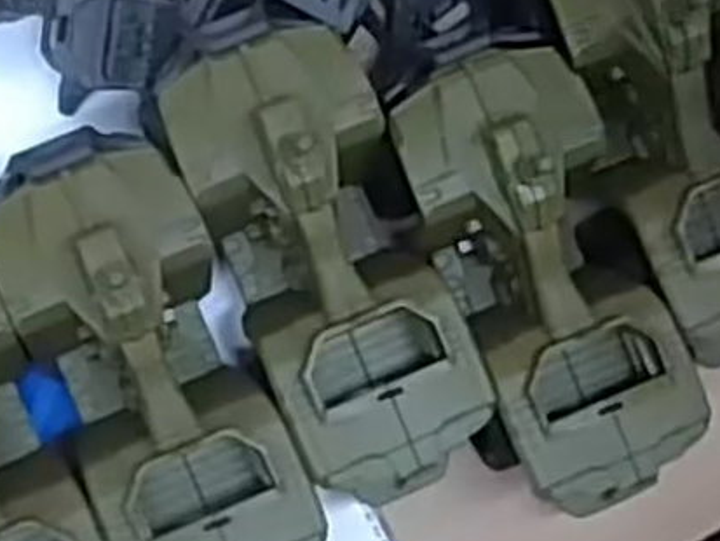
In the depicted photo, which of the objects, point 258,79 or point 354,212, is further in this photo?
point 354,212

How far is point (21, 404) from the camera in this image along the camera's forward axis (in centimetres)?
50.1

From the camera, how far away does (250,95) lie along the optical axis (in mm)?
475

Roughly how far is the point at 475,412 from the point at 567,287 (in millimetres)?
61

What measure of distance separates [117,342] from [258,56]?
0.12m

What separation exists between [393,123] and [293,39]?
49 mm

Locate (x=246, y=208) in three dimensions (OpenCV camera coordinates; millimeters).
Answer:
(-43, -24, 484)

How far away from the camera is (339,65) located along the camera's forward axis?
48.6cm

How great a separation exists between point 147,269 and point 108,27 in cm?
10.6

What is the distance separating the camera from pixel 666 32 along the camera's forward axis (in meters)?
0.50

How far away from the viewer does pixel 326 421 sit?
0.47 m

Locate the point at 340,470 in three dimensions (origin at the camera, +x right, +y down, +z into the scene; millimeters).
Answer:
(-7, 75, 473)

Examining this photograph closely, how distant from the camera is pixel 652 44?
50.3 centimetres

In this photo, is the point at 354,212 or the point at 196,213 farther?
the point at 354,212

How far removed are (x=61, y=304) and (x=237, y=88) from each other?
10.4cm

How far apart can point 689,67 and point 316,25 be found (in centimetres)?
14.4

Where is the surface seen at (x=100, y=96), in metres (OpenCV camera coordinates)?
(-0.109, -0.073, 0.527)

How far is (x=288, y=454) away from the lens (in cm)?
47.0

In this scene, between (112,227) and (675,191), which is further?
(675,191)

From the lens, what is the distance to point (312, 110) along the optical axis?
0.47 m

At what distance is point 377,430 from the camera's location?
0.48 metres
